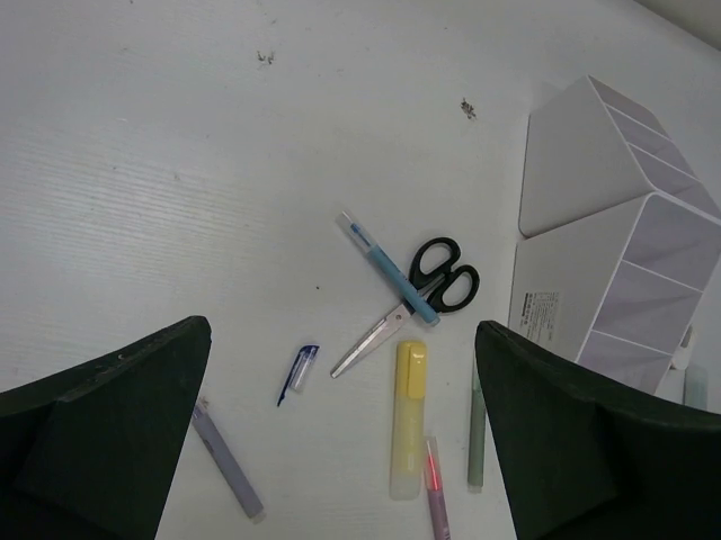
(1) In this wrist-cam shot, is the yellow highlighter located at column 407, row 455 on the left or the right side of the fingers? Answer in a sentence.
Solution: That's right.
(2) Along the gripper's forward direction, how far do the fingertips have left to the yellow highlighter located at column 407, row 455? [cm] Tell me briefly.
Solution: Roughly 2.5 cm.
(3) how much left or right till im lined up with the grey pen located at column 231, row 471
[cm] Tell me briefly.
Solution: 7.7 cm left or so.
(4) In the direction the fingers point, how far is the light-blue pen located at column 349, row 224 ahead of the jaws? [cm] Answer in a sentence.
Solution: That'd be 17.8 cm.
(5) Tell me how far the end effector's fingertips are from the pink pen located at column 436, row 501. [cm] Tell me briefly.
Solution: 25.6 cm from the fingertips.
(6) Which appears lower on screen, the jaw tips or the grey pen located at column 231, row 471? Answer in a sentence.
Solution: The grey pen located at column 231, row 471 is lower in the photo.
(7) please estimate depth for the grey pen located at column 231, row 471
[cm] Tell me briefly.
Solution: Depth: 28.8 cm.
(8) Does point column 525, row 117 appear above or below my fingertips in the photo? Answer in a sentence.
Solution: In the photo, point column 525, row 117 is above the fingertips.
